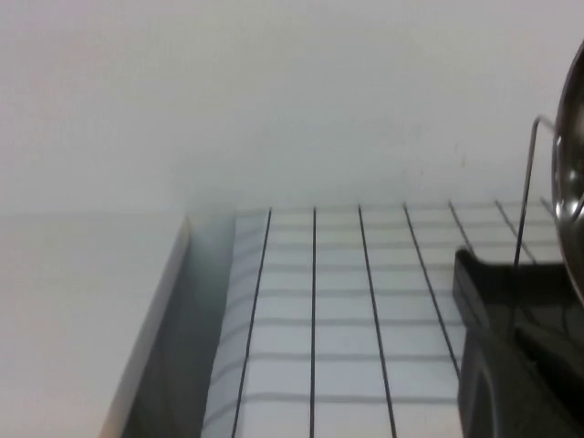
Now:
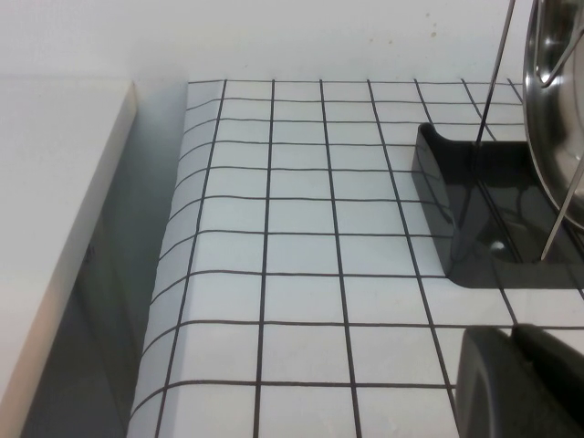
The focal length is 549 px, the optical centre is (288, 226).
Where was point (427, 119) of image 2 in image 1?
[464, 242]
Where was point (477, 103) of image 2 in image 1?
[512, 223]
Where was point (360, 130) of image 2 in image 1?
[400, 253]
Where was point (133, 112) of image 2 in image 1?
[186, 243]
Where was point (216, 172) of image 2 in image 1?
[264, 299]
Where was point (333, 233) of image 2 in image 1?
[378, 354]
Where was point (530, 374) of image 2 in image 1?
on the gripper
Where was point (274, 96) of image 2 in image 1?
[315, 223]
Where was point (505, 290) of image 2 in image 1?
hidden
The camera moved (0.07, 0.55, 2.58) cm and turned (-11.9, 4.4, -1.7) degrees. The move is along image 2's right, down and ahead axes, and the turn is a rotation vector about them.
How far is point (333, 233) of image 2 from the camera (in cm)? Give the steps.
In image 1: (378, 354)
Lens distortion: small
Without the rotation = (378, 354) rotated by (11.9, -4.4, 1.7) degrees = (331, 239)
Disparity in y = 239 - 233 = 6 px, too small to triangulate
Depth by eye: about 39.2 cm
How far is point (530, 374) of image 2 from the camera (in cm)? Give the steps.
In image 1: it moves with the camera, so can't triangulate
Depth by eye: about 8.9 cm
